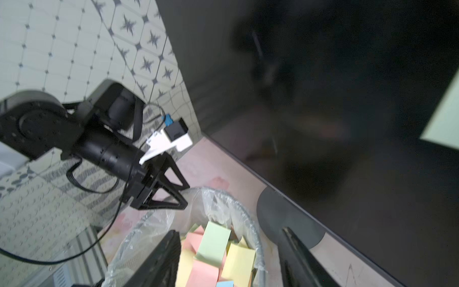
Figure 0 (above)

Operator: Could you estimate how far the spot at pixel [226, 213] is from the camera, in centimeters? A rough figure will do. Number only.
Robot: 31
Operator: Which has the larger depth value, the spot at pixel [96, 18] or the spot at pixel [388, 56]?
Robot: spot at pixel [96, 18]
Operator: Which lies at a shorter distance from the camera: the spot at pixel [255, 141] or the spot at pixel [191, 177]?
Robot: spot at pixel [255, 141]
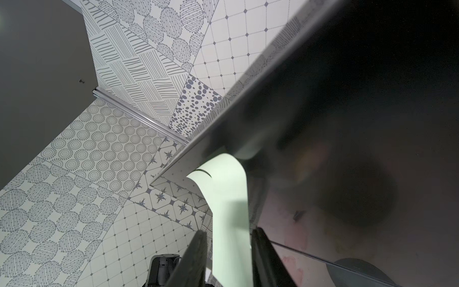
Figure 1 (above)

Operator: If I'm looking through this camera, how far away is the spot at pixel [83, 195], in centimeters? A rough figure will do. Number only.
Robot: 63
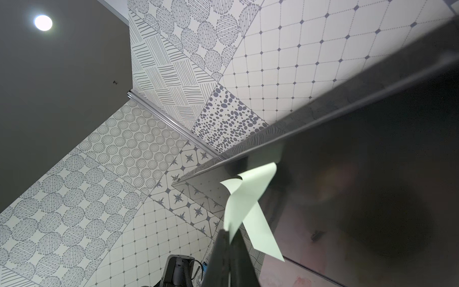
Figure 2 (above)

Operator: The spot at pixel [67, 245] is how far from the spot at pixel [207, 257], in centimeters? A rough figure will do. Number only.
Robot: 50
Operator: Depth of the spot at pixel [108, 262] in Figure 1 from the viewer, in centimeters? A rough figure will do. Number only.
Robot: 60
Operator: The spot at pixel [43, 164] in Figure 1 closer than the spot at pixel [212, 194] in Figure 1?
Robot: no
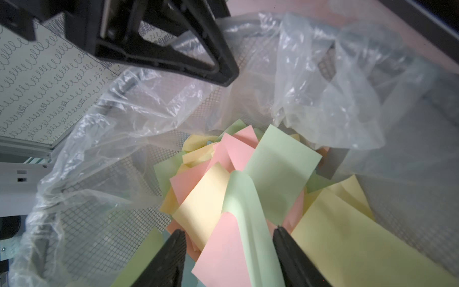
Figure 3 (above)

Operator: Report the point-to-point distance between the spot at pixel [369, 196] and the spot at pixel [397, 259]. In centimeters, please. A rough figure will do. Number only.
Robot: 4
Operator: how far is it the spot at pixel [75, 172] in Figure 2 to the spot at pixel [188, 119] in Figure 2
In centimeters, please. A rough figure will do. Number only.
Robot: 47
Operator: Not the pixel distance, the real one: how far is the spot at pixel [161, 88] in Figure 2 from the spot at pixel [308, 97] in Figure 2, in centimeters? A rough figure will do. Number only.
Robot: 59
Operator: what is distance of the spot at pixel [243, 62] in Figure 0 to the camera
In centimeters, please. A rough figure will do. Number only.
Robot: 25
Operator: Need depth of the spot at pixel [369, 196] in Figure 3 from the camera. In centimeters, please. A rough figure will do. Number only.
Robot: 13
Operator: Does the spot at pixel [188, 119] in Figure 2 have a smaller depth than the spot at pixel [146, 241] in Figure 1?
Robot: no
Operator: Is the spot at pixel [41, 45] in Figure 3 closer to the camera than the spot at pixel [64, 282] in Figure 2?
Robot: yes
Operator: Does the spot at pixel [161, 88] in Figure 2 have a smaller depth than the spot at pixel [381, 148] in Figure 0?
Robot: no
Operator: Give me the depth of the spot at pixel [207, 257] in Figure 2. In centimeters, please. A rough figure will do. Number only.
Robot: 75
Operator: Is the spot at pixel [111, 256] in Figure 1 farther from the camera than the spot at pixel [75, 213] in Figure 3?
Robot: yes
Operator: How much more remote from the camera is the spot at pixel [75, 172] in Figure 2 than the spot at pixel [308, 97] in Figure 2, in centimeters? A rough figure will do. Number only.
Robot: 19
